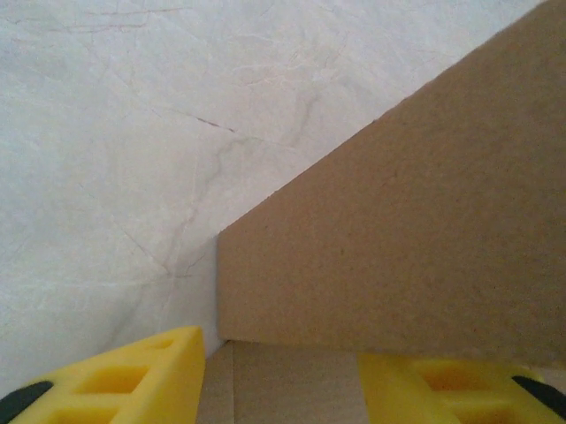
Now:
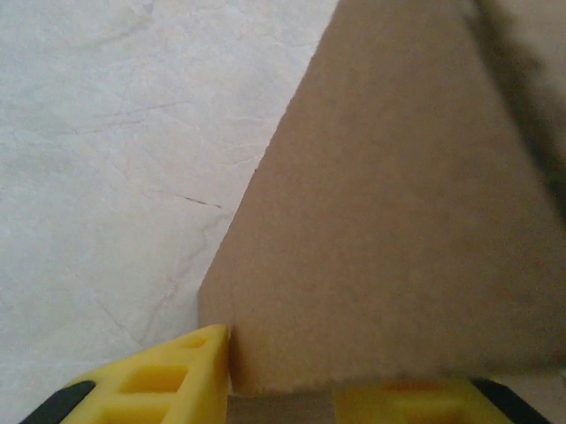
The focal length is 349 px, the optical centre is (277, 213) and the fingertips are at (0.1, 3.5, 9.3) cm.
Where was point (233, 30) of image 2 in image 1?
out of view
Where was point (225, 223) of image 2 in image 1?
[239, 149]
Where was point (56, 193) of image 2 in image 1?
[55, 103]
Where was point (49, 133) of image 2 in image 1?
[35, 28]
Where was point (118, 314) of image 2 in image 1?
[139, 237]
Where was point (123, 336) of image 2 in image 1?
[146, 259]
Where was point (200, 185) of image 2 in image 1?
[211, 106]
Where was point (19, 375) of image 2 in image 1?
[45, 296]
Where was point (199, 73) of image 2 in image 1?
out of view
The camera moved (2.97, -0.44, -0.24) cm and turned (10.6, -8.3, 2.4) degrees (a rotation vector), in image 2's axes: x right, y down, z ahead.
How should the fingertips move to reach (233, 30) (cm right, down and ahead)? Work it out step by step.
Match in image 1: out of view, so can't triangulate
Depth ~ 22.9 cm
Right of the camera = (x - centre x) * depth / focal length = (233 - 277) * 22.9 / 349 = -2.9 cm
Down from the camera = (y - centre y) * depth / focal length = (30 - 213) * 22.9 / 349 = -12.0 cm
Offset = (right, down, depth) - fingertips = (-2.9, -12.0, 22.9) - (0.1, 3.5, 9.3) = (-3.0, -15.5, 13.6) cm
Is that point where the fingertips would close? no
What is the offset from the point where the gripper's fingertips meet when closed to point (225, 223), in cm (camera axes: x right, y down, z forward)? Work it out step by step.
Match in image 1: (239, 149)
Lens distortion: small
Without the rotation = (239, 149) rotated by (-10.6, 8.3, -2.4) degrees = (289, 215)
Parallax in x = 289 - 225 = 64 px
Pixels from centre = 289 - 277 = 12 px
Depth = (focal length * move right - pixels from centre * move ahead) / parallax = (349 * 2.97 - 12 * (-0.24)) / 64 = (1036.53 - (-2.88)) / 64 = 1039.41 / 64 = 16.2 cm
Right of the camera = (x - centre x) * depth / focal length = (225 - 277) * 16.2 / 349 = -2.4 cm
Down from the camera = (y - centre y) * depth / focal length = (223 - 213) * 16.2 / 349 = 0.5 cm
Offset = (right, down, depth) - fingertips = (-2.4, 0.5, 16.2) - (0.1, 3.5, 9.3) = (-2.5, -3.0, 6.9) cm
Is that point where the fingertips would close? no
